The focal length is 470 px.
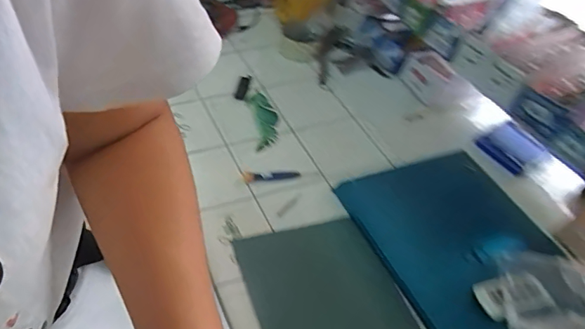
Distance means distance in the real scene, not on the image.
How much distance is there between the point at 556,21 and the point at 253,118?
0.507 m

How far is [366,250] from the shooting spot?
666 millimetres

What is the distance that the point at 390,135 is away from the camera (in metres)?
0.839

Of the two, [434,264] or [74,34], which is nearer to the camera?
[74,34]

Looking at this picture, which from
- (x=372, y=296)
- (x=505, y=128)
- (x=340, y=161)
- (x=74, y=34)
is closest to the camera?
(x=74, y=34)

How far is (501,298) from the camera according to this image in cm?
60.7

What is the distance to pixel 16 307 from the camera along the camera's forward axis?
0.203 meters

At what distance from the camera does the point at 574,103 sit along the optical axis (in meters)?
0.712

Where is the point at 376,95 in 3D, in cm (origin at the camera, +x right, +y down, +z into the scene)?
(14.7, -12.4, 90.9)

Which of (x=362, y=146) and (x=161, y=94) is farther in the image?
(x=362, y=146)

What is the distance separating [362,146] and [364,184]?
9.4 centimetres

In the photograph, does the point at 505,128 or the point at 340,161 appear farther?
the point at 505,128

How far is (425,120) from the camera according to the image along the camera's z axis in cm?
88.1

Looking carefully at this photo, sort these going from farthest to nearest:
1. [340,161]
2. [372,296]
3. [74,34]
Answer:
[340,161], [372,296], [74,34]

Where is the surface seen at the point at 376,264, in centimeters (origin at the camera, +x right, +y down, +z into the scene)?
(10.8, 13.4, 65.3)

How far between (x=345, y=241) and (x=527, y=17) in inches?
19.60

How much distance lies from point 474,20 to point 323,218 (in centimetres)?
43.1

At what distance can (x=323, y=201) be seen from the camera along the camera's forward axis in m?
0.706

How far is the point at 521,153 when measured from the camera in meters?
0.844

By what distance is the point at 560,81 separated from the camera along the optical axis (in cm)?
74.1

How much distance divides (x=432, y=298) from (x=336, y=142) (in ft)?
0.967

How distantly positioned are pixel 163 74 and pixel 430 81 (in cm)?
74.5

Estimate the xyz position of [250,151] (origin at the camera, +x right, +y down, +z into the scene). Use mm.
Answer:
(-70, -19, 751)
